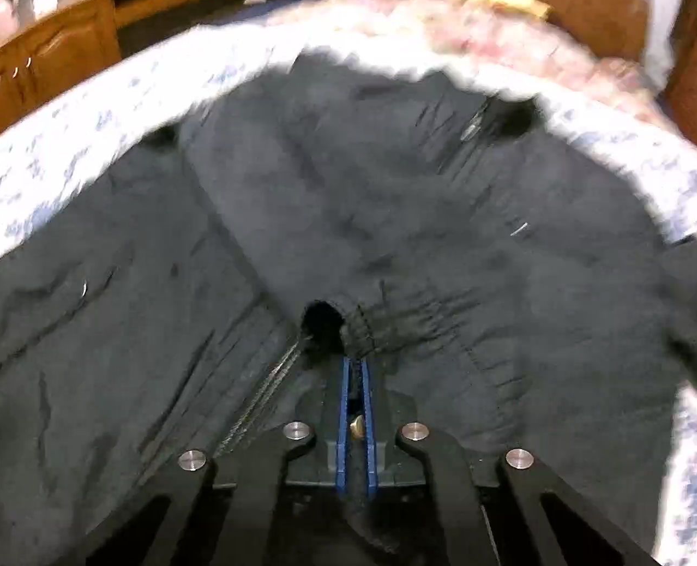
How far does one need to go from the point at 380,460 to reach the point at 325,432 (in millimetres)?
15

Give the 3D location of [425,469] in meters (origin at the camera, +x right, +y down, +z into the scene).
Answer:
(0.016, 0.039, 0.062)

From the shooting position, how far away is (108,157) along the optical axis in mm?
350

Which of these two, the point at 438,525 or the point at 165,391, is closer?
the point at 438,525

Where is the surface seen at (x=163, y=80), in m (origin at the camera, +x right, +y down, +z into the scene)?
(-0.380, -0.410, 0.521)

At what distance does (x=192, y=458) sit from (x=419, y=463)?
5.0 centimetres

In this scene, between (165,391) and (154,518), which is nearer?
(154,518)

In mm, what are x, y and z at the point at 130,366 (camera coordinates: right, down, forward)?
(-126, 49, 162)

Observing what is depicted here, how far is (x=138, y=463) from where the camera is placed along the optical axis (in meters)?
0.129

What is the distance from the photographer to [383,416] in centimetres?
8.1

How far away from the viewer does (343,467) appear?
0.209ft

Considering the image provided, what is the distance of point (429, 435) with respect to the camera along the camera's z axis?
7.1 cm

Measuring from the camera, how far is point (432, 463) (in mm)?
62

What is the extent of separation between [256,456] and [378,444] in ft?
0.091

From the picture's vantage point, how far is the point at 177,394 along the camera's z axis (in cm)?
15.3

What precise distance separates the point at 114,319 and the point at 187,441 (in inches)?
3.88

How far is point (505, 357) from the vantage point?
157 mm

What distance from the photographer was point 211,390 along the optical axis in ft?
0.510

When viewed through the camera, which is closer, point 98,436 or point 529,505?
point 529,505

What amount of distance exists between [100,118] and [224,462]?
2.141 ft

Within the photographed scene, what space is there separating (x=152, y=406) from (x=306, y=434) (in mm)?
124
